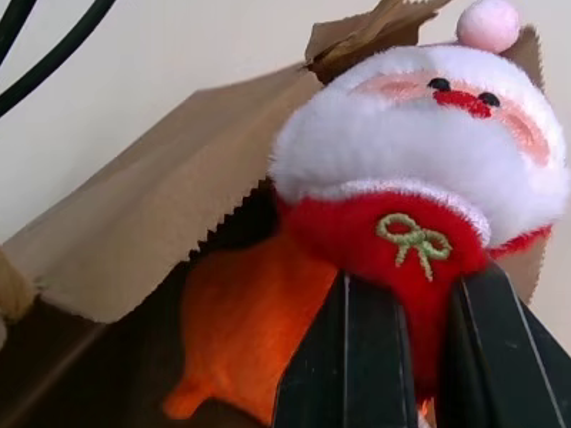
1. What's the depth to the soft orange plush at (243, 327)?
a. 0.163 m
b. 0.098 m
a
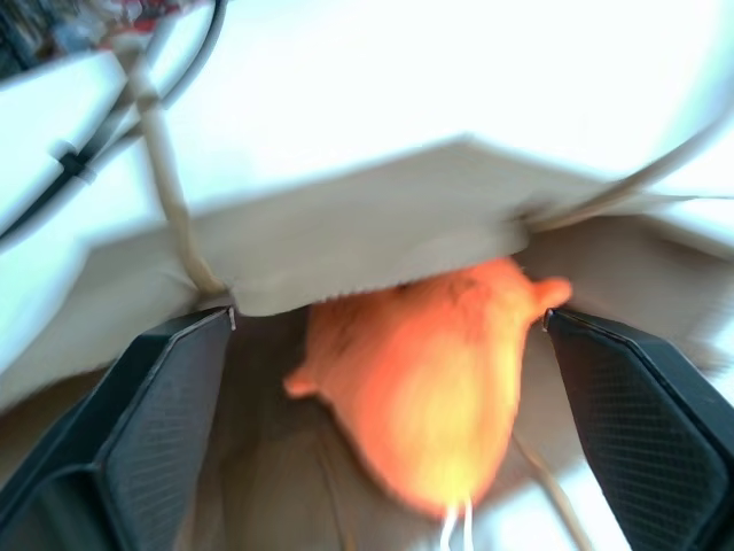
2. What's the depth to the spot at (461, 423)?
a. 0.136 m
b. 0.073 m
a
